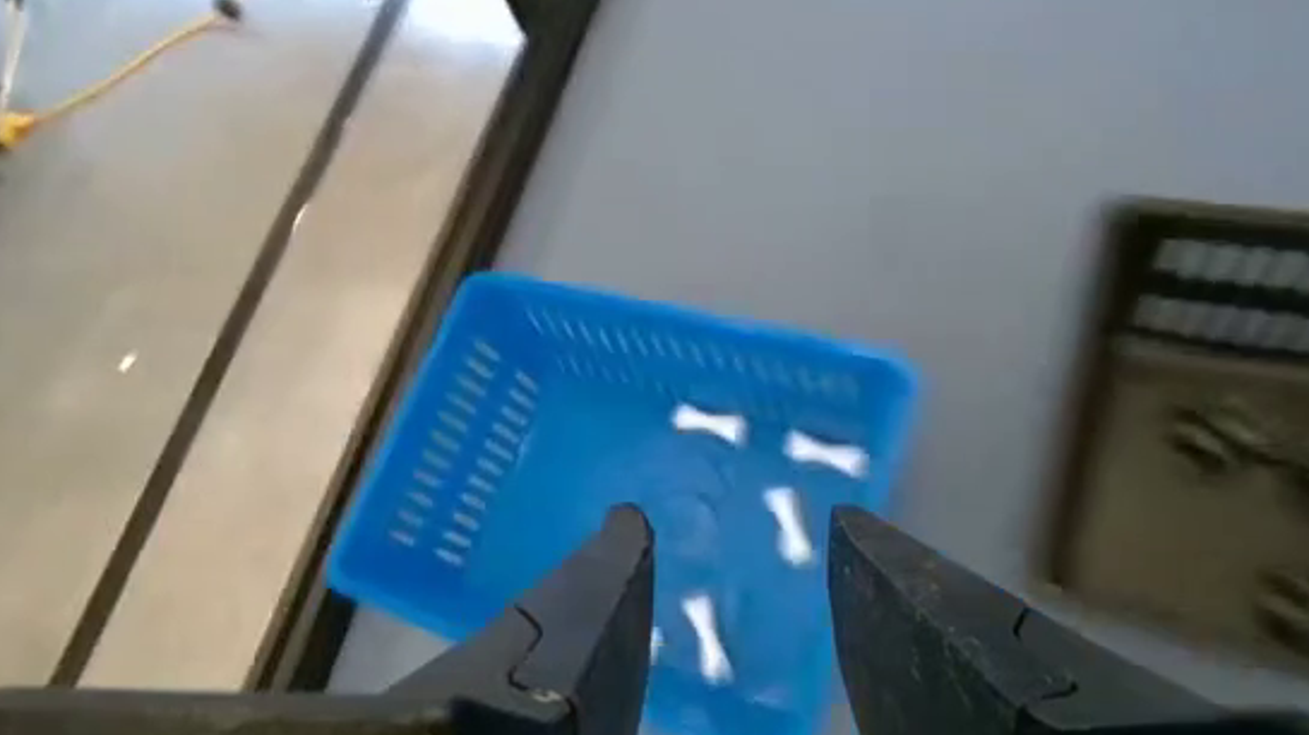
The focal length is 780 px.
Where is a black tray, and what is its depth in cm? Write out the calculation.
Pixel: (1228, 512)
Opposite edges: (1223, 643), (1263, 212)
Apparent size = √((1263 − 1223)² + (643 − 212)²) = 433 px
True size ≈ 11.1 cm
Depth = focal length × true size ÷ apparent size = 780 × 11.1 ÷ 433 = 20.0 cm
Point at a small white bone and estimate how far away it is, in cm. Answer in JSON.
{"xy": [808, 450], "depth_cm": 25.5}
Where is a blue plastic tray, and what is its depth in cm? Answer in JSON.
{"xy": [534, 440], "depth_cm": 29.2}
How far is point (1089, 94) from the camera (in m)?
0.28
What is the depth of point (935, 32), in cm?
31.2
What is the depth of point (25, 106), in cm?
232.8
